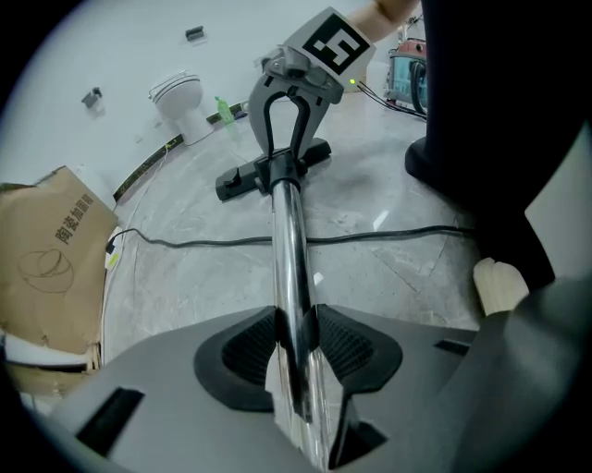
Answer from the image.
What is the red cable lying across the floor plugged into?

The cable lying across the floor is black, not red, and I can't tell for sure what it is plugged into.

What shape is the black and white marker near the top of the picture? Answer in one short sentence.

The marker is square.

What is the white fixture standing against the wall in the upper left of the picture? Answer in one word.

Toilet

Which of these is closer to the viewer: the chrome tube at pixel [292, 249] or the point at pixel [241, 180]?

chrome tube

